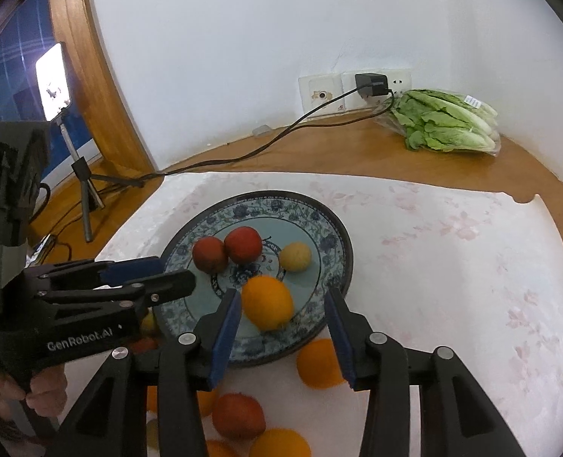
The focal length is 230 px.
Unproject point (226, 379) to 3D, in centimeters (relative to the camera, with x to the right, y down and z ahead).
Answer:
(-3.8, 10.4, 13.4)

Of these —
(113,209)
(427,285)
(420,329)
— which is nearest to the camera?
(420,329)

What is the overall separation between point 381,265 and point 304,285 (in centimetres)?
6.4

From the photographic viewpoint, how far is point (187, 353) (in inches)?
2.60

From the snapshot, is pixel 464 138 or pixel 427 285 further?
pixel 464 138

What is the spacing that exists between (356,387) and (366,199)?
201mm

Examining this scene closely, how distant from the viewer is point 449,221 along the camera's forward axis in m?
0.18

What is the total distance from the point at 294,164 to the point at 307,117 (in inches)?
6.99

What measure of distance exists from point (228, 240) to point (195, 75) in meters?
0.35

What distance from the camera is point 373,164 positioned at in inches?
11.21

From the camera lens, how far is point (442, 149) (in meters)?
0.27

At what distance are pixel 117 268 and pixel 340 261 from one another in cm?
17.0

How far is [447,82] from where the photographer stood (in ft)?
1.30

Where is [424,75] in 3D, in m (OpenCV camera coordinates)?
(0.336, -0.365, 0.388)

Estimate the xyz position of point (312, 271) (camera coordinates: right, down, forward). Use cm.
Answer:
(2.4, 3.3, 17.8)

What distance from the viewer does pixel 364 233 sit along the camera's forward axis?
0.659ft

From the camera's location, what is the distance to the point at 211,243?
18.6 centimetres

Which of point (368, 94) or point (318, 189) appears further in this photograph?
point (368, 94)

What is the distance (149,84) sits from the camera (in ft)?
1.06

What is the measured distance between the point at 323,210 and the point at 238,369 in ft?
0.48

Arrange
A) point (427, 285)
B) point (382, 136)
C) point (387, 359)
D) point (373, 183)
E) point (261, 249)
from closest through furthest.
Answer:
point (387, 359) → point (427, 285) → point (261, 249) → point (373, 183) → point (382, 136)

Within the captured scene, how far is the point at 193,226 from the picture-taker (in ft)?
0.77

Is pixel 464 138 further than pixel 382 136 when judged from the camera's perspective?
No
